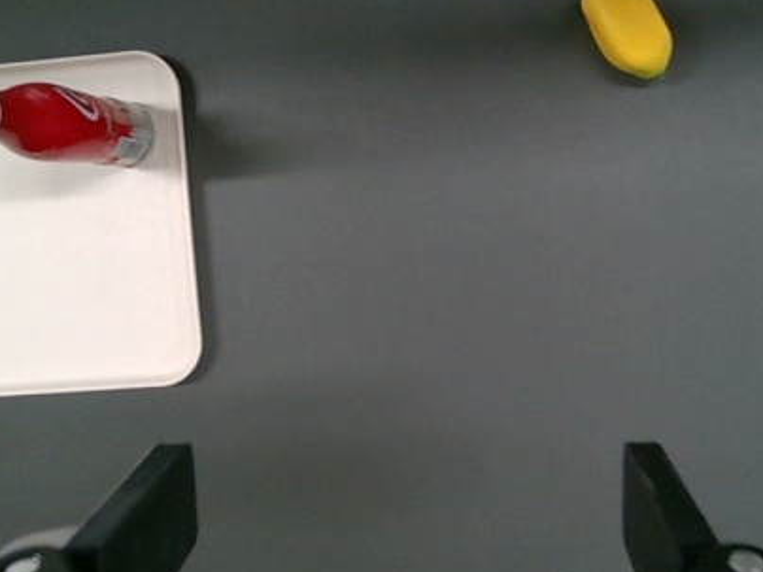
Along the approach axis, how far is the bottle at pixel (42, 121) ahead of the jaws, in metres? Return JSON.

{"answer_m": 0.308}

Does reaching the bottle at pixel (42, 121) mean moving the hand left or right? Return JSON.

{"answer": "left"}

